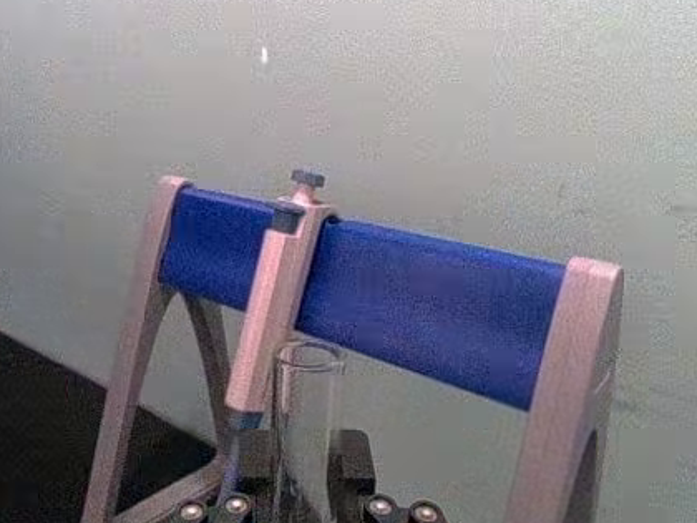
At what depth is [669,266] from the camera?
385mm

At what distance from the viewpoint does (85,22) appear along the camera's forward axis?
2.023ft

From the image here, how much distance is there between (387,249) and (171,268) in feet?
0.532

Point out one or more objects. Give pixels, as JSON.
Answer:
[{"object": "clear test tube", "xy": [307, 457]}]

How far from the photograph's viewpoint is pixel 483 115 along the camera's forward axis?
0.424 meters

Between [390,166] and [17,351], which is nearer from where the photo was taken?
[390,166]

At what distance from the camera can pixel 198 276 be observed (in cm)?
42.0

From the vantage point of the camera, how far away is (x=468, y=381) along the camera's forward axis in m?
0.323

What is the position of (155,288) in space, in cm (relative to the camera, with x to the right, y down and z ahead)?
(-13.3, 1.8, 43.9)

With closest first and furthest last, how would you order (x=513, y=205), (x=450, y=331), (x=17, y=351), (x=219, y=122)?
(x=450, y=331), (x=513, y=205), (x=219, y=122), (x=17, y=351)

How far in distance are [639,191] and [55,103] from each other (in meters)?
0.571

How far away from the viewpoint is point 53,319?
750 millimetres

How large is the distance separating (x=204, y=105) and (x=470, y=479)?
0.366 m

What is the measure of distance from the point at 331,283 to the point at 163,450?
1.088 feet

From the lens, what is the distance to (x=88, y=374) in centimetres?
72.6

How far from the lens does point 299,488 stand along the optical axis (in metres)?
0.145

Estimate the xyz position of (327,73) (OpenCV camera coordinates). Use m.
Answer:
(-0.016, -0.139, 0.480)

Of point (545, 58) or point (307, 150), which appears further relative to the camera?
point (307, 150)
